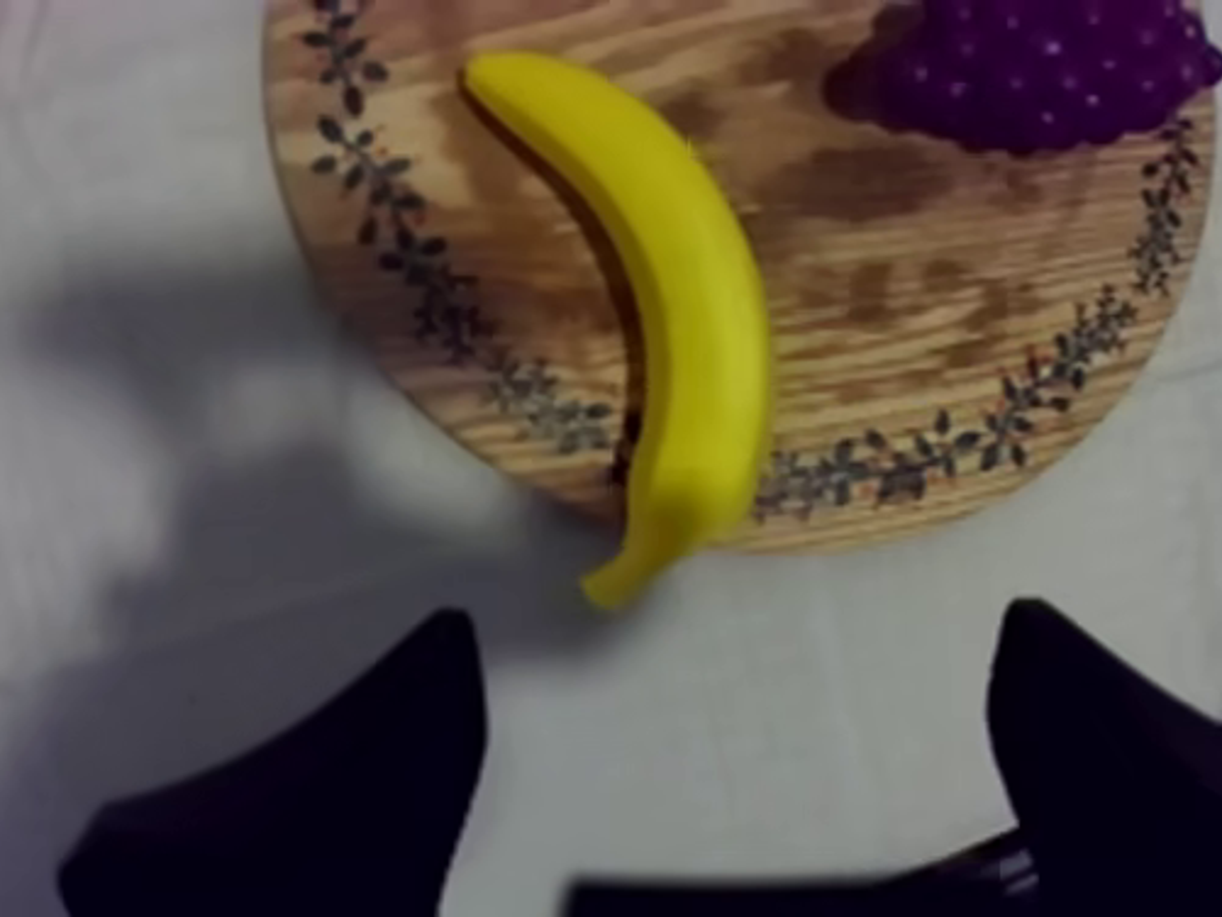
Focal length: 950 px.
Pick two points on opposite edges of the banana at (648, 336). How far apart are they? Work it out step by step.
Real span ≈ 14.3 cm
Endpoints: (587, 70), (697, 547)
Span in the image = √((697 − 587)² + (547 − 70)²) = 490 px
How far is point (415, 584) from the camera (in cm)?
27.5
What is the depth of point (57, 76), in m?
0.225
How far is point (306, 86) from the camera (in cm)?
24.0
